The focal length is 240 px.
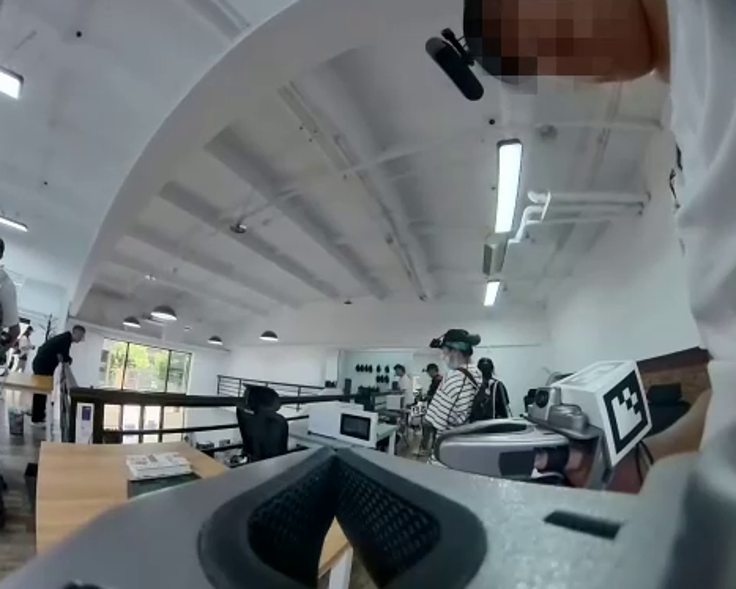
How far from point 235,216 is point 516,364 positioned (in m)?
6.52

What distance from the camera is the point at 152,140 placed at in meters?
0.73

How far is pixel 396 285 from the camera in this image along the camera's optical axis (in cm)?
618.8

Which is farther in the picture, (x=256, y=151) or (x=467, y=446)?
(x=256, y=151)

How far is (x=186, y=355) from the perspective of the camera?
5.30 metres

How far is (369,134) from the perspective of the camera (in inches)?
88.05

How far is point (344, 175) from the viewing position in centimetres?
259.0

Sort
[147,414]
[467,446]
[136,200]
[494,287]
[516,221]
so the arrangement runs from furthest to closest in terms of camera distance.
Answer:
1. [147,414]
2. [494,287]
3. [516,221]
4. [136,200]
5. [467,446]

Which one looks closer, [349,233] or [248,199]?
[248,199]

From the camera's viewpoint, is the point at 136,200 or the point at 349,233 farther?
the point at 349,233

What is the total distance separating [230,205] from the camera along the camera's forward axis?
3334mm

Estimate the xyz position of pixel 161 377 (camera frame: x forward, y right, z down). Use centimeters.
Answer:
(465.0, -548.9, 206.6)

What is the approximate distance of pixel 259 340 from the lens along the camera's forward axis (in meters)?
6.42

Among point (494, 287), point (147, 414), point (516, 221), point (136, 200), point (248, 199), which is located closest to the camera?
point (136, 200)

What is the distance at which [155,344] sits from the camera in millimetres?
4763

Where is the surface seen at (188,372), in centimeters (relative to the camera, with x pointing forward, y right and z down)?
(512.9, -489.4, 202.5)

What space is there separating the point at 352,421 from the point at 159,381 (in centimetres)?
633.3

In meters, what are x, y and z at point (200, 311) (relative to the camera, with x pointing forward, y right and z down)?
(5.920, -4.853, 0.349)

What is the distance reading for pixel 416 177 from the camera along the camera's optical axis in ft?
9.07

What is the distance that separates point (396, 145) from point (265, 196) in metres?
1.74

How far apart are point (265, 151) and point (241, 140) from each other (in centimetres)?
29.8

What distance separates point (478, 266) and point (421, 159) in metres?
2.79

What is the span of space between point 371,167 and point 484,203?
1557mm
